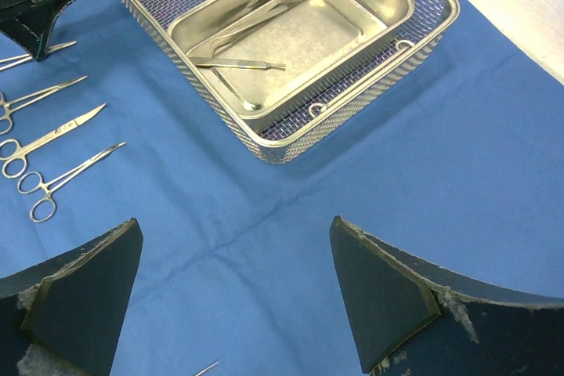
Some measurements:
In order to align with the cloth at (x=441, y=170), should the arm translate left or right? Answer: right
Would you say the tray at (x=277, y=144) is left or right of the gripper? Answer: right
From the fingertips, how far forward (along the gripper axis) is the cloth? [millimetres] Answer: 148
how far ahead of the gripper tips is the tray at (x=277, y=144) along its axis
[millimetres] Answer: 132
